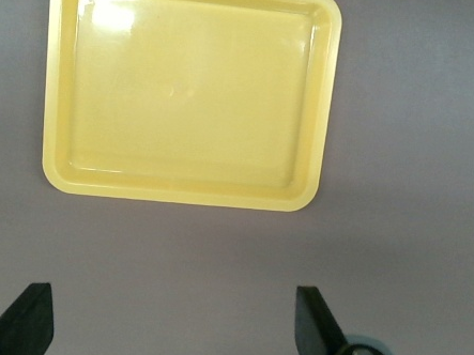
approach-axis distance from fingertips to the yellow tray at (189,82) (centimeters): 35.8
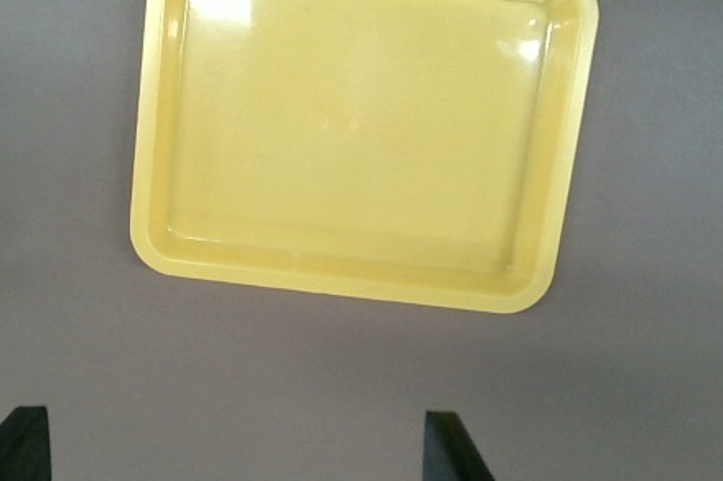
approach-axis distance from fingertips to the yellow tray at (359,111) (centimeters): 35.5
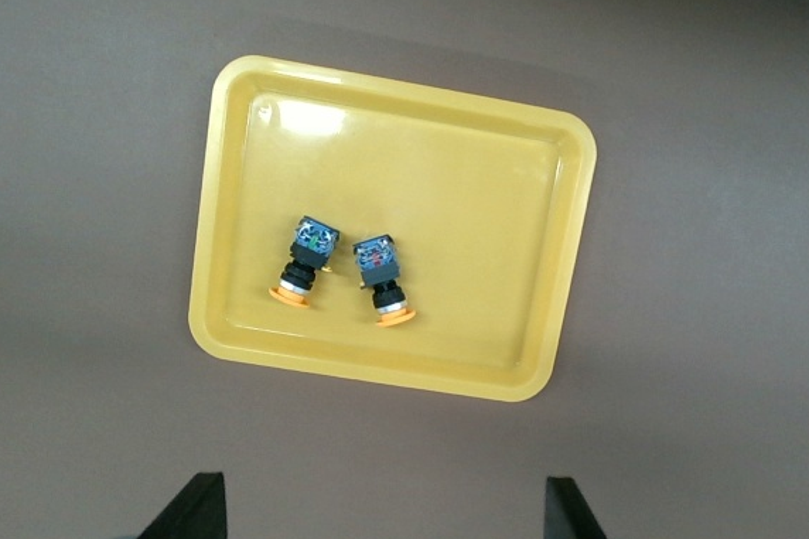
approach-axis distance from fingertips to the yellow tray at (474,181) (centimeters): 35.7
